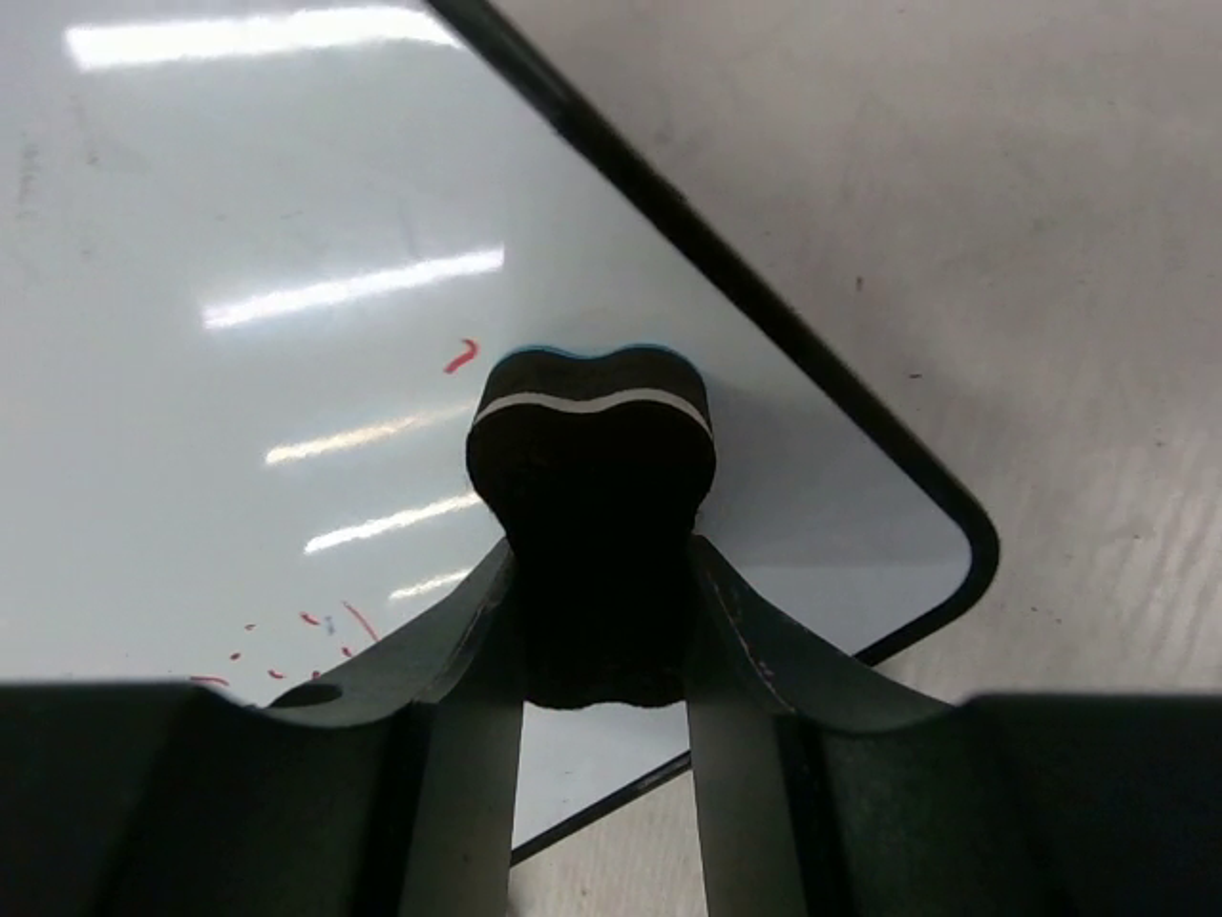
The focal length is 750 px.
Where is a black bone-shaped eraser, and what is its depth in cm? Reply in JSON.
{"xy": [592, 507], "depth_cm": 12.6}
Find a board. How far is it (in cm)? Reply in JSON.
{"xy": [249, 363], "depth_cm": 13.9}
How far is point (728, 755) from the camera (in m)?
0.090
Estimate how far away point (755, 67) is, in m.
0.189
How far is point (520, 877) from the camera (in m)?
0.248
